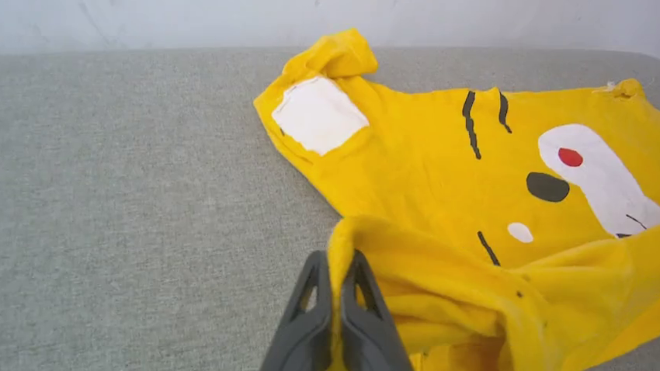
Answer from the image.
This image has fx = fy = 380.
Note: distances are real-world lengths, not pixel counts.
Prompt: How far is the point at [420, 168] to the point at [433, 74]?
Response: 14.9 cm

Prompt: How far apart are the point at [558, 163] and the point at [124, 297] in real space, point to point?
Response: 32.0 cm

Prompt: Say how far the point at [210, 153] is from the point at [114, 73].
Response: 13.6 cm

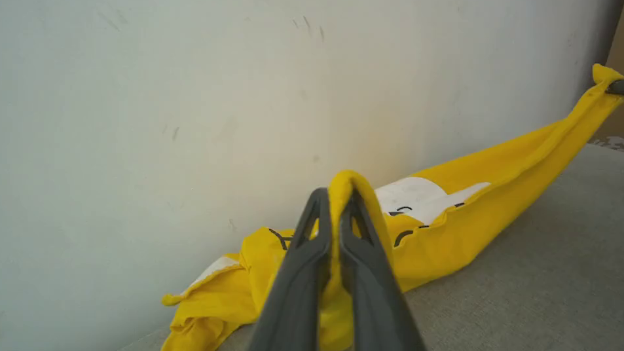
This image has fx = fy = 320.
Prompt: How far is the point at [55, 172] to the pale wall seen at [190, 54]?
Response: 14.6 cm

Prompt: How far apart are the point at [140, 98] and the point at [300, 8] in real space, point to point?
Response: 17.2 cm

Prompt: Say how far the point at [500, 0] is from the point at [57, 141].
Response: 59.0 cm

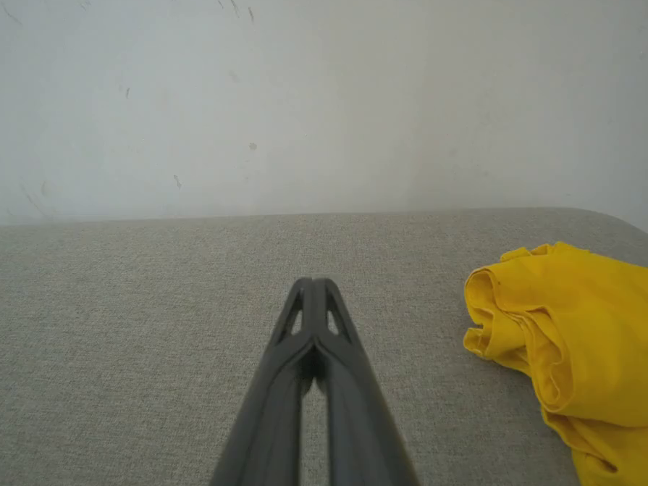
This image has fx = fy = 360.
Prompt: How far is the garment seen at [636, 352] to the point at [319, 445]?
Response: 16.5 cm

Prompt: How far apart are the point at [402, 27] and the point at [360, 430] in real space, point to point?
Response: 43.9 cm

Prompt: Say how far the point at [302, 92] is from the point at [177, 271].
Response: 26.9 cm

